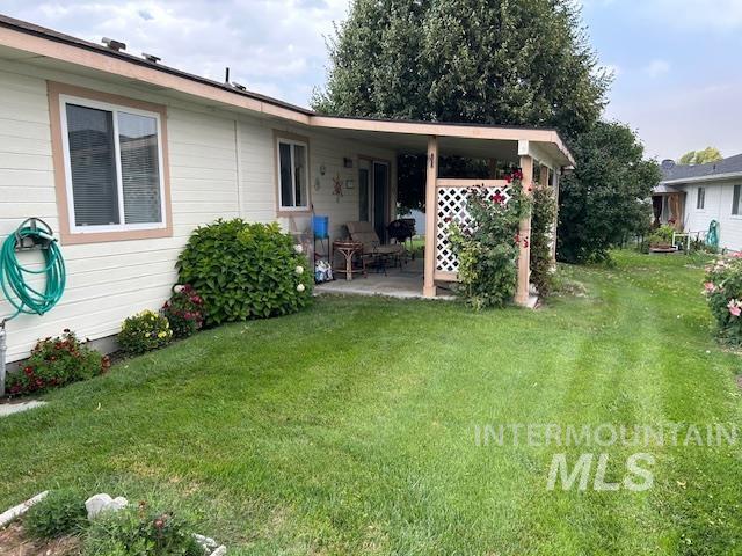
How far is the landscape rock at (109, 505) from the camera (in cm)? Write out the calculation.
Edges: (85, 510), (126, 498)
True size ≈ 17.6 cm
Size in pixels = √((126 - 85)² + (510 - 498)²) = 43 px
Focal length ≈ 530 px
Depth = focal length × true size / size in pixels = 530 × 17.6 / 43 = 216.9 cm
